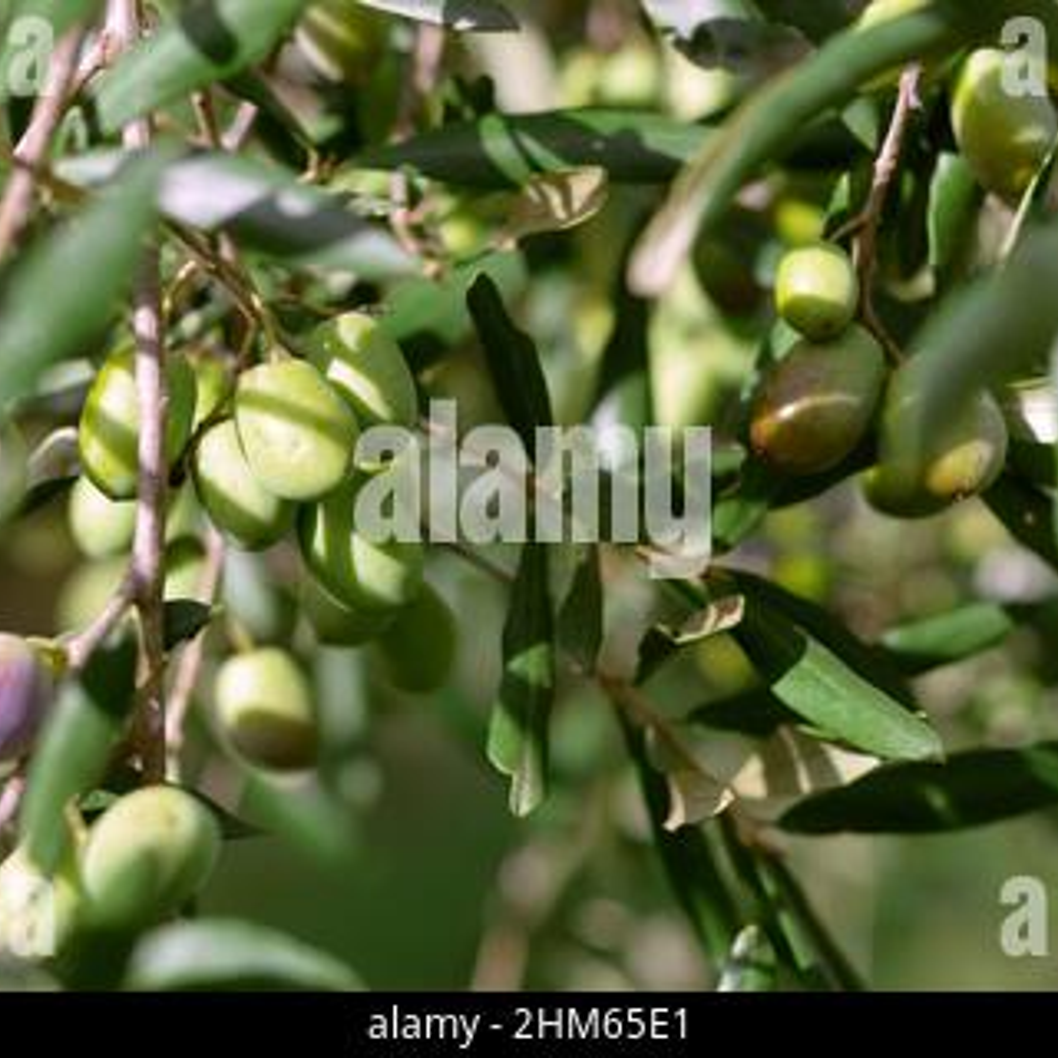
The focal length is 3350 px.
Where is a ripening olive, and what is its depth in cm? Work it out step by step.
Location: (123, 421)
Edge pixels: (94, 481), (170, 358)
Size in the image = √((170 − 94)² + (481 − 358)²) = 145 px
Physical size ≈ 2.0 cm
Distance = focal length × physical size / size in the image = 3350 × 2.0 / 145 = 46.2 cm
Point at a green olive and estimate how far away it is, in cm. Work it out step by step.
Location: (147, 857)
Edge pixels: (87, 920), (200, 801)
Size in the image = √((200 − 87)² + (920 − 801)²) = 164 px
Physical size ≈ 2.1 cm
Distance = focal length × physical size / size in the image = 3350 × 2.1 / 164 = 42.9 cm
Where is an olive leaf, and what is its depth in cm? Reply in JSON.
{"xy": [963, 788], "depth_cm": 56.8}
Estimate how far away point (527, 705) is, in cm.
51.0
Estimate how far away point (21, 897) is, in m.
0.435
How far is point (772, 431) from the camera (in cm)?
49.1
